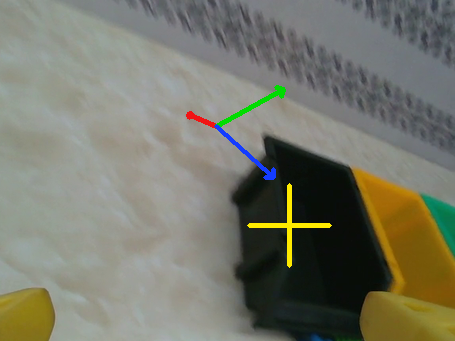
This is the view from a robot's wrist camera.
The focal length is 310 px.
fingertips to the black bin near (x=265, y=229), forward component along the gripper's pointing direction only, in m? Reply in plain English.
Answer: The axial distance from the jaws to the black bin near (x=265, y=229) is 0.171 metres.
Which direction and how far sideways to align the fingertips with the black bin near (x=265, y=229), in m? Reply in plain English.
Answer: I need to move sideways to line up with the black bin near (x=265, y=229), and the move is 0.053 metres right.
